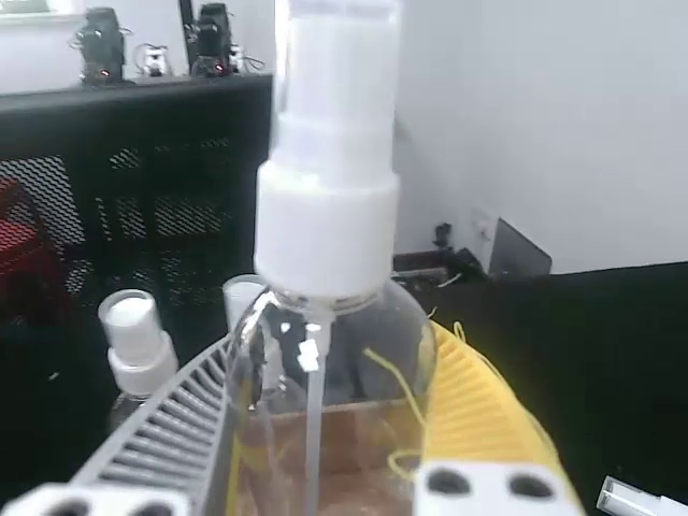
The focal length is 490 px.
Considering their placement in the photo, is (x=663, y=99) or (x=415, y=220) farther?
(x=415, y=220)

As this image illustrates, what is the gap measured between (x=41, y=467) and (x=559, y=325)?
411 mm

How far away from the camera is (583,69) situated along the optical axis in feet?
3.65

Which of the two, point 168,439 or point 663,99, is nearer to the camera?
point 168,439

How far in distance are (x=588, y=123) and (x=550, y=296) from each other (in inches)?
31.80

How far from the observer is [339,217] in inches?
3.21

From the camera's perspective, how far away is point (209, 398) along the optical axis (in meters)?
0.10

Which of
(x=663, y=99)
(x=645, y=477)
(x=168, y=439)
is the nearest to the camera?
(x=168, y=439)

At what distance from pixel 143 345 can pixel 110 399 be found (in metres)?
0.21

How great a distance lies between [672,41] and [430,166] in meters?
0.91

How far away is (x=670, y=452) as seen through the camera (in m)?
0.31

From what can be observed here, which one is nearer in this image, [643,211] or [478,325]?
[478,325]

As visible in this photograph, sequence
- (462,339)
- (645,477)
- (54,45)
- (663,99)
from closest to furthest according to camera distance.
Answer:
(645,477) < (462,339) < (663,99) < (54,45)

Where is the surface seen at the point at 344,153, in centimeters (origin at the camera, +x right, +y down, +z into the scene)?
(0.2, -1.6, 7.9)

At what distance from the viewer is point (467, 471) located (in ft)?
0.25

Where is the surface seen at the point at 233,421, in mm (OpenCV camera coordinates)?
(-19, 33, 96)

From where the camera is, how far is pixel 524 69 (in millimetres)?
1333

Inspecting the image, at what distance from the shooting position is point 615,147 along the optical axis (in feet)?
3.40

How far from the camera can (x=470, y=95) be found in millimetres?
1645

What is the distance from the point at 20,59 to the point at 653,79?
6.277 ft

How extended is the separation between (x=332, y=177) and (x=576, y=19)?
128.1 cm

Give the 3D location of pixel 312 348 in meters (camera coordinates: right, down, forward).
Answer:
(-0.003, 0.018, 0.088)

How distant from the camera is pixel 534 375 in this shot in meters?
0.38
